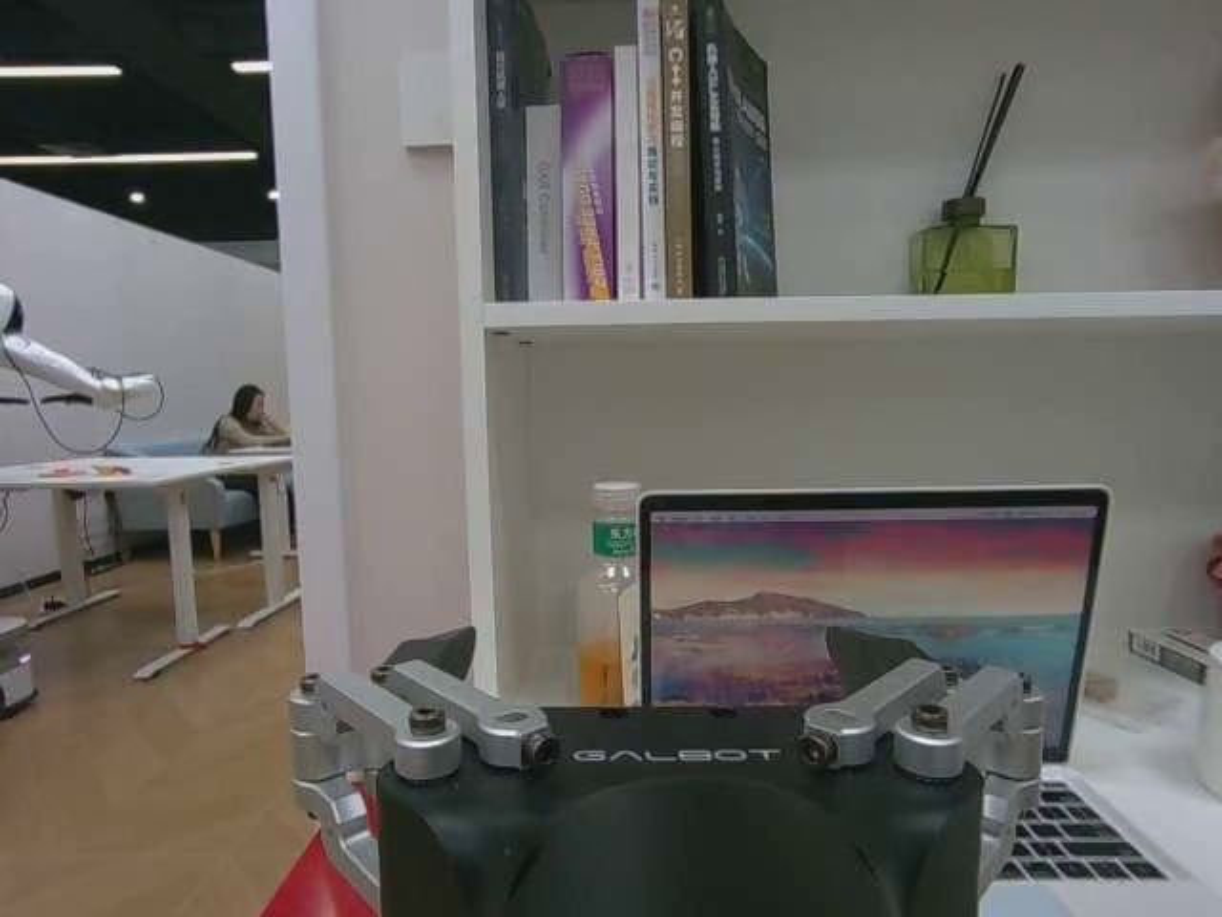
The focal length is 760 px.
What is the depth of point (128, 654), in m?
3.050
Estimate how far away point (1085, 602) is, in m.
0.490
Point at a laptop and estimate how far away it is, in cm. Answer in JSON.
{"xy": [982, 574], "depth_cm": 48.5}
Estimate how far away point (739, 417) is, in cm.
80.0
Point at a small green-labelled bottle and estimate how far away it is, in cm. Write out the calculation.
Position in the image: (982, 262)
Edges: (911, 245), (1016, 245)
Apparent size = 1016 - 911 = 105 px
Real size ≈ 9.8 cm
Depth = focal length * real size / apparent size = 760 * 9.8 / 105 = 70.9 cm
